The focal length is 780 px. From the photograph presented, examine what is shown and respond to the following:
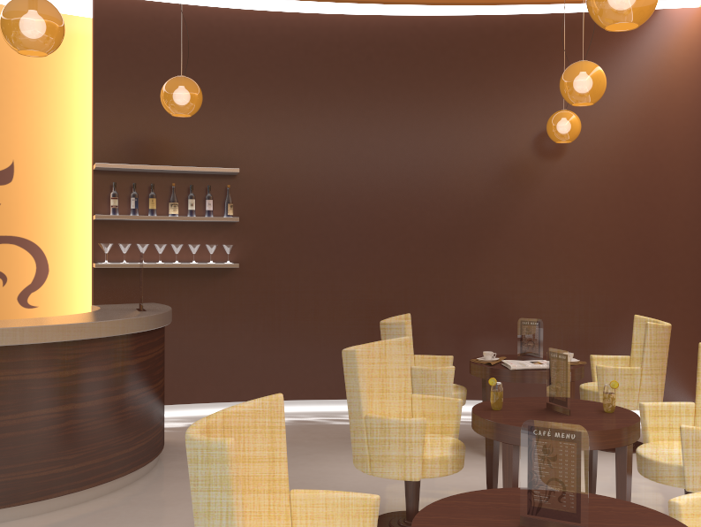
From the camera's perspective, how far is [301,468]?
554 cm

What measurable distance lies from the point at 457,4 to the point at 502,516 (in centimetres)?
585

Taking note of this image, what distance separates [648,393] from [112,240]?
4698 mm

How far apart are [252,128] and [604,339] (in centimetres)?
388

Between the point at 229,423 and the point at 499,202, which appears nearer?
the point at 229,423

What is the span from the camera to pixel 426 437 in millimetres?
4507

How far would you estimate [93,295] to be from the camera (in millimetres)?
7024

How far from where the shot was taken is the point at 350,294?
7.55 m

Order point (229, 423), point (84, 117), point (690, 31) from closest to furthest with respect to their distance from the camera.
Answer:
point (229, 423) → point (690, 31) → point (84, 117)

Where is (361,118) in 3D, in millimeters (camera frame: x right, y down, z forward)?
(107, -1390, 7528)

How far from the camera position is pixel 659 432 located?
4442 millimetres

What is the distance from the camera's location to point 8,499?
14.5ft

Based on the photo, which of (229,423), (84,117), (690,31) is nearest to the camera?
(229,423)

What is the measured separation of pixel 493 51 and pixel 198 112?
2867 mm

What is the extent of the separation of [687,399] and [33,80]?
6.83 meters

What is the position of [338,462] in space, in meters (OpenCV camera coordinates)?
(-0.09, 1.44, 5.70)

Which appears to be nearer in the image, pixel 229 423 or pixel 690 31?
pixel 229 423

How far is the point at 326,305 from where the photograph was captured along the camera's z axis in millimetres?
7533

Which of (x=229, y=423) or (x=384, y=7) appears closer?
(x=229, y=423)

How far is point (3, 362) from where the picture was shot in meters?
4.38

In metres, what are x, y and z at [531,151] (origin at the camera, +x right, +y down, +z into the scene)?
(1.73, -1.07, 7.45)

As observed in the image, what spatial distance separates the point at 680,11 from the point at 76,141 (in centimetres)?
586

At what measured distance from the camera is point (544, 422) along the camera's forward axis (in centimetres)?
240
